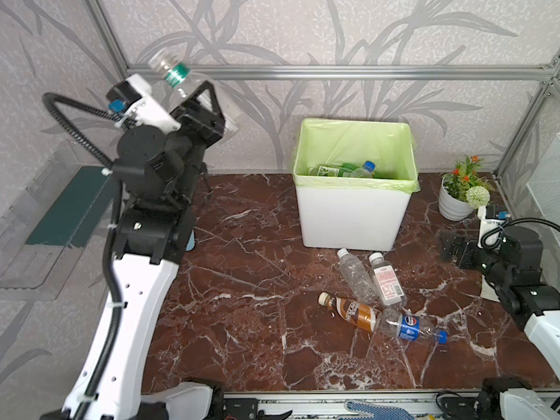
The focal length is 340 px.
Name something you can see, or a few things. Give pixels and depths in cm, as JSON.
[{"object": "clear bottle white cap", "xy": [360, 282], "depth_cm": 95.9}, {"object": "pepsi bottle blue cap", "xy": [401, 326], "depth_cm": 82.9}]
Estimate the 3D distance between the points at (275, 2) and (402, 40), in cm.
34.9
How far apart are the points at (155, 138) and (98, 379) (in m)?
0.274
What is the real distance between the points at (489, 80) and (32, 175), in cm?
116.7
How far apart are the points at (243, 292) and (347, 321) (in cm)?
29.9
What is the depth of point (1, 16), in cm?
61.2
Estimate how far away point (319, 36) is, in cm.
91.6
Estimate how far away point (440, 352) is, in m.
0.843
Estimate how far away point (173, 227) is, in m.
0.439
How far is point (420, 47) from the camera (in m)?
0.947
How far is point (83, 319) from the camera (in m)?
0.820
